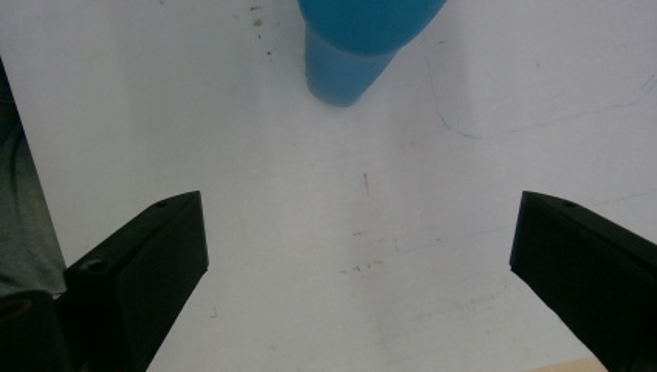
So how far away from us is the bottle at (357, 47) in this picture?
Answer: Measured from the camera, the bottle at (357, 47) is 103 millimeters away.
So how far away from us is the surface at (346, 220) in this picture?
Answer: Measured from the camera, the surface at (346, 220) is 258 millimeters away.
So how far away from us is the surface at (563, 137) in this picture?
Answer: Measured from the camera, the surface at (563, 137) is 256 millimeters away.
